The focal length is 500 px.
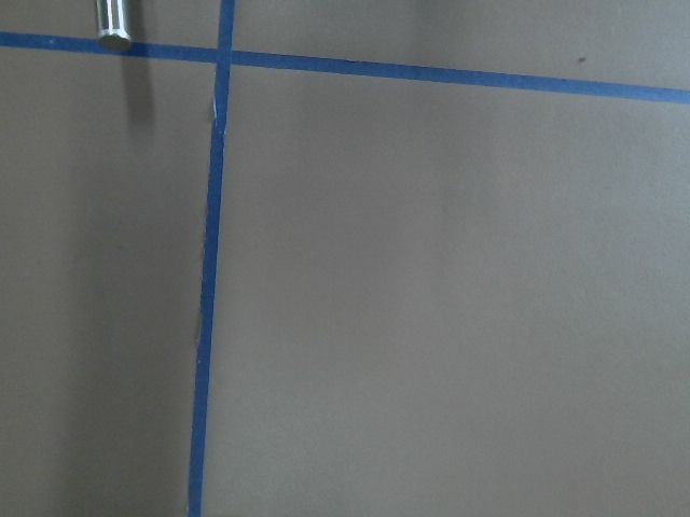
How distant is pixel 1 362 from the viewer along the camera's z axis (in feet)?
1.132

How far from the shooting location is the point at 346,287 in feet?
1.188

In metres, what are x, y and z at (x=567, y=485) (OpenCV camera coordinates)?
(0.167, 0.172, 0.374)

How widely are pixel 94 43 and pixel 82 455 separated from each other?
289 millimetres

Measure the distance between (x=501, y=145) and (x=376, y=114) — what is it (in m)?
0.096

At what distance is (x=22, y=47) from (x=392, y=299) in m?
0.315

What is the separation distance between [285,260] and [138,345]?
4.69 inches

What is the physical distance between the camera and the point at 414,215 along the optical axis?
365 millimetres

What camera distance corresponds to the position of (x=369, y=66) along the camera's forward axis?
1.191ft

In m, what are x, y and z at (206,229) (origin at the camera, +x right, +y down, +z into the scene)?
(-0.100, -0.019, 0.355)

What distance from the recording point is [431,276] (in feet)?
1.202

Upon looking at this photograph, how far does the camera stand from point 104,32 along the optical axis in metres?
0.290

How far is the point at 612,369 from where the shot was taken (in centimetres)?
37.7

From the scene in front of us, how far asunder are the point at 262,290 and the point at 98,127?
162 millimetres

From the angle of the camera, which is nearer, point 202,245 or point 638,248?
point 202,245

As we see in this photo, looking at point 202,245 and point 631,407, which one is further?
point 631,407

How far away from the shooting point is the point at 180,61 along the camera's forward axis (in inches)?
13.90

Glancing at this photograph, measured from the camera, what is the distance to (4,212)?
0.345 meters

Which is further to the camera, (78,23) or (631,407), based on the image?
(631,407)

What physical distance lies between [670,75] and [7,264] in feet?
1.656

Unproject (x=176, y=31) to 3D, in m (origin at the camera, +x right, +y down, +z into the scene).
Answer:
(-0.120, -0.160, 0.353)
